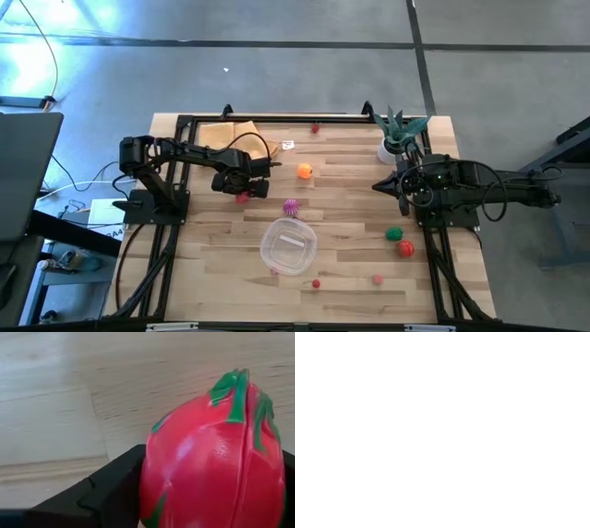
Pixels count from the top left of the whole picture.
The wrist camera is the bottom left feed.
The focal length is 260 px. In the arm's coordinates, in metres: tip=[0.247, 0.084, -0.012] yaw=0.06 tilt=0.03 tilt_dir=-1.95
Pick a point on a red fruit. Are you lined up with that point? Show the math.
Red fruit: pixel (213, 478)
Going straight down, the gripper lands at: (209, 458)
Error right in the picture ≈ -0.002 m
Error up in the picture ≈ 0.015 m, after correcting for the viewing angle (in raw pixels, the point is below the landing spot)
Picture right, in the arm's axes = (cos(yaw), sin(yaw)) = (cos(0.06), sin(0.06)) = (0.998, 0.060)
Picture up, in the arm's axes = (-sin(yaw), cos(yaw)) = (-0.060, 0.998)
Move = error right · picture right + error up · picture up = -0.002 · (0.998, 0.060) + 0.015 · (-0.060, 0.998) = (-0.003, 0.015) m
New position = tip + move = (0.247, 0.084) + (-0.003, 0.015) = (0.244, 0.099) m
Length of the move = √((-0.003)² + 0.015²) = 0.015 m
Lined up (within 0.02 m)? 0.015 < 0.02, so yes
